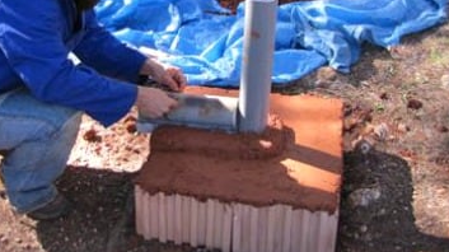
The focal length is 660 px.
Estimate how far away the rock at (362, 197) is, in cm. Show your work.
Opposite edges: (348, 198), (381, 195)
Physical size ≈ 13.9 cm
Size in pixels = √((381 - 348)² + (198 - 195)²) = 33 px
Distance = focal length · physical size / size in pixels = 660 · 13.9 / 33 = 278.0 cm
